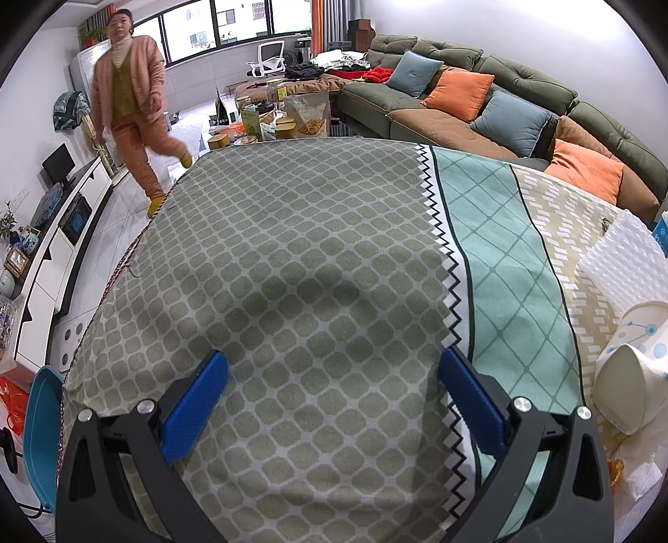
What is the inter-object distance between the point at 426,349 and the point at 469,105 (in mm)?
1689

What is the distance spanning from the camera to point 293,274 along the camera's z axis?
128 mm

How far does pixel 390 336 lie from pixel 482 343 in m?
0.048

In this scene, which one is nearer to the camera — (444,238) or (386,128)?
(444,238)

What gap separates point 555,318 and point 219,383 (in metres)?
0.186

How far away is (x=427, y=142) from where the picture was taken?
1.139 m

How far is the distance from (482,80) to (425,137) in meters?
0.664

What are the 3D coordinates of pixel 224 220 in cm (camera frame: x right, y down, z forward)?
(-7.2, -3.4, 15.7)

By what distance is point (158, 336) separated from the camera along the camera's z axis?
0.348 ft

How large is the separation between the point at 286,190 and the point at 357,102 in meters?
1.880

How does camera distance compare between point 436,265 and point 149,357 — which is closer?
point 149,357

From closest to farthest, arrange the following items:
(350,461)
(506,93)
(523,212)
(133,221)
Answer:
(350,461) < (523,212) < (506,93) < (133,221)

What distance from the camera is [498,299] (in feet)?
0.394

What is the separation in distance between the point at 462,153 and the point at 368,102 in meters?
1.685

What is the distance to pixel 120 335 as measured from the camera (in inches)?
4.06

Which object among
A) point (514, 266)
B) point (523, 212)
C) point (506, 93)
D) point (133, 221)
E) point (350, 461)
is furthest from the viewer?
point (133, 221)

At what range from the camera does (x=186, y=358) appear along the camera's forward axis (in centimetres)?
10.2

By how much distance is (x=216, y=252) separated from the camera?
0.139 meters

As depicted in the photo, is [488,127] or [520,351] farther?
[488,127]

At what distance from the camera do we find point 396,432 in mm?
86

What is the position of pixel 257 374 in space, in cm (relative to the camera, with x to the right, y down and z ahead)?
(-3.3, 4.4, 10.2)

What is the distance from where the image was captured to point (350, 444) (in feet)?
0.274

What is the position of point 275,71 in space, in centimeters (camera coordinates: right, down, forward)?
(-77.9, -265.0, 258.2)
